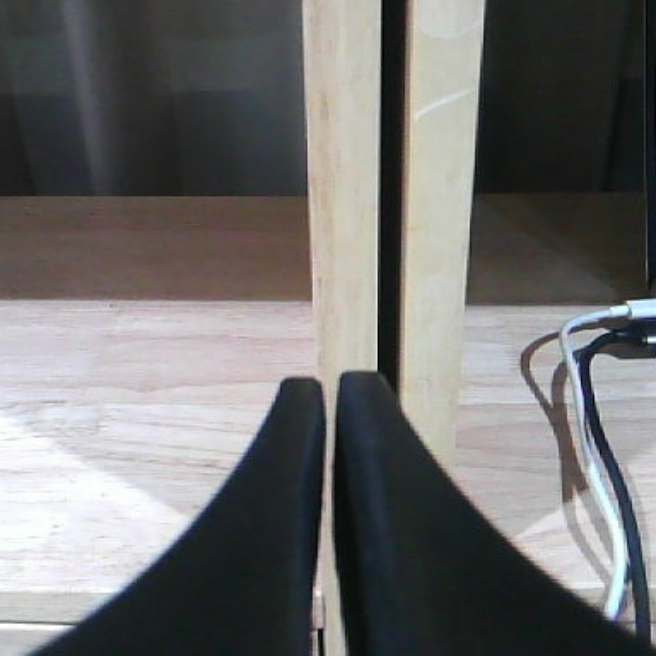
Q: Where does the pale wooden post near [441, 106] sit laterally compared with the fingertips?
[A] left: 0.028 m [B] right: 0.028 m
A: [B]
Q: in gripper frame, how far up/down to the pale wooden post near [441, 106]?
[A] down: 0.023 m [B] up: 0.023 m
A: [B]
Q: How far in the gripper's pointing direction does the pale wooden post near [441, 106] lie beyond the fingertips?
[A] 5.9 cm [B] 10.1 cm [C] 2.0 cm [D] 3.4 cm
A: [B]
